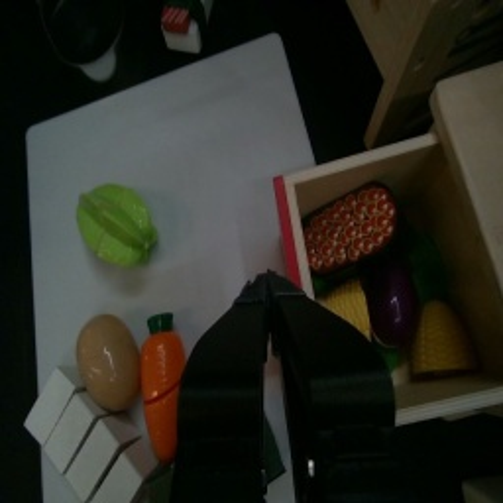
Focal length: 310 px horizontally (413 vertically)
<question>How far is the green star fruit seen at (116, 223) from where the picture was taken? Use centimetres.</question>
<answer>around 24.5 cm</answer>
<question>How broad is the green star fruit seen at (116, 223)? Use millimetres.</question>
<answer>around 55 mm</answer>
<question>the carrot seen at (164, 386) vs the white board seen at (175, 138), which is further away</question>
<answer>the white board</answer>
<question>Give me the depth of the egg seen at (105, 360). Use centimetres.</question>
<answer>around 22.7 cm</answer>
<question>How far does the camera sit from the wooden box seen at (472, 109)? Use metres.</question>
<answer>around 0.167 m</answer>
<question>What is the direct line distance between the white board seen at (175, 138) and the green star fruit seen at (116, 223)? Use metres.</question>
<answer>around 0.095 m</answer>
